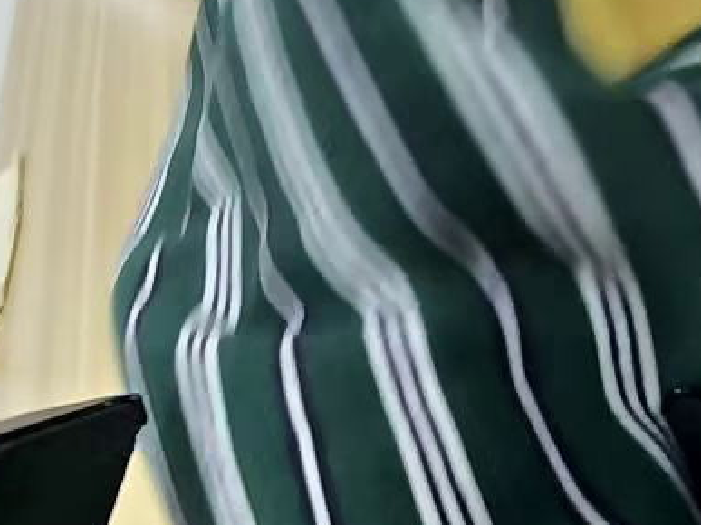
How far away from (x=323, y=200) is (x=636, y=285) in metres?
0.077

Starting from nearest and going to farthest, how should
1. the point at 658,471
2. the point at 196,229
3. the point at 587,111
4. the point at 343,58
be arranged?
the point at 658,471 < the point at 587,111 < the point at 343,58 < the point at 196,229

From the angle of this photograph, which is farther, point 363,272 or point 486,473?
point 363,272

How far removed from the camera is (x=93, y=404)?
0.274ft

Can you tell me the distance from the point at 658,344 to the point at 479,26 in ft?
0.269

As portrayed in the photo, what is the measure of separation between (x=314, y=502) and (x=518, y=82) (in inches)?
3.79

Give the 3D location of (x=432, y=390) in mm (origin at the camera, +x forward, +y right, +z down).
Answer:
(92, 14, 22)

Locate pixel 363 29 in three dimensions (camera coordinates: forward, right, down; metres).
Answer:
(0.141, 0.003, -0.055)

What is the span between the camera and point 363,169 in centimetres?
13.2

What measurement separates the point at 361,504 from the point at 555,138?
8.0 cm

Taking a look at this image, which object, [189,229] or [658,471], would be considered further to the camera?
[189,229]

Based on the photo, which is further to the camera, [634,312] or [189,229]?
[189,229]

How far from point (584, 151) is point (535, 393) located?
49 millimetres

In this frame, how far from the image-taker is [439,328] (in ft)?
0.319

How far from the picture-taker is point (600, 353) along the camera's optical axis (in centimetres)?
8.1

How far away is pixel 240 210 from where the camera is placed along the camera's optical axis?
0.174m

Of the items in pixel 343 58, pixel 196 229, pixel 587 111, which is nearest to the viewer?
pixel 587 111

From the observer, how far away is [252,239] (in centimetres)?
15.9

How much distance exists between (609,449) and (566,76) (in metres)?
0.075

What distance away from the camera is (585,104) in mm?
109

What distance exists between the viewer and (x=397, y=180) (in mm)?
127

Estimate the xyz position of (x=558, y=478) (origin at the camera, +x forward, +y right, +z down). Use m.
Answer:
(0.079, 0.032, 0.033)

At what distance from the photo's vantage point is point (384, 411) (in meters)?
0.096
